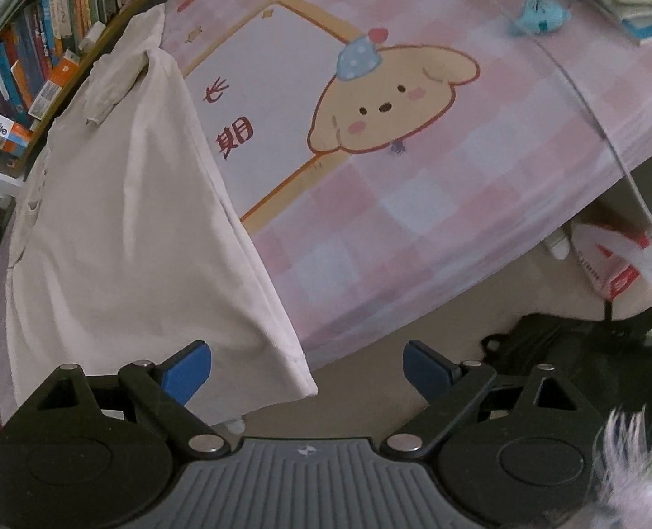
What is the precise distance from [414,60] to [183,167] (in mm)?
171

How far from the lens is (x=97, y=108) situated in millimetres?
319

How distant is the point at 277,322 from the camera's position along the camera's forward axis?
0.153m

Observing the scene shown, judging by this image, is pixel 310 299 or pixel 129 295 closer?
pixel 310 299

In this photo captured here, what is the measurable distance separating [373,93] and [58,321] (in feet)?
1.187

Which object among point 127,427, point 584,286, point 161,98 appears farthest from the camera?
point 584,286

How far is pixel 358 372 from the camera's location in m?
0.906

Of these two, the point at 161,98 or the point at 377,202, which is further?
the point at 161,98

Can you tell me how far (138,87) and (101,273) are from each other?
22.6 cm

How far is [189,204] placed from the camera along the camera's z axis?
0.205m

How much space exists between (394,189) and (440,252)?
0.123 feet

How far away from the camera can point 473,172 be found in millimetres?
139

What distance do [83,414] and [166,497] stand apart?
0.031 metres

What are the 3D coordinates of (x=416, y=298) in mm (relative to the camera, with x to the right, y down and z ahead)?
(43, 16, 158)

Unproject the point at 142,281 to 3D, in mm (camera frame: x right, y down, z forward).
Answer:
(-127, 12, 211)

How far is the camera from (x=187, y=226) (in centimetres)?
19.7

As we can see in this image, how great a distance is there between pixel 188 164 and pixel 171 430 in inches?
8.06

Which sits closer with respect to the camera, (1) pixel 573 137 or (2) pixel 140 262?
(1) pixel 573 137

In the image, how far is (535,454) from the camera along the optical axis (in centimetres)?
4.7

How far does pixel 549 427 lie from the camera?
53 millimetres

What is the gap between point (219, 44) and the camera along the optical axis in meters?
0.259

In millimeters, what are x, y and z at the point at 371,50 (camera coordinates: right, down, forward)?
(30, -133, 180)

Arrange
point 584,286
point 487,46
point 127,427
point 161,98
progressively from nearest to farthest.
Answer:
point 127,427
point 487,46
point 161,98
point 584,286
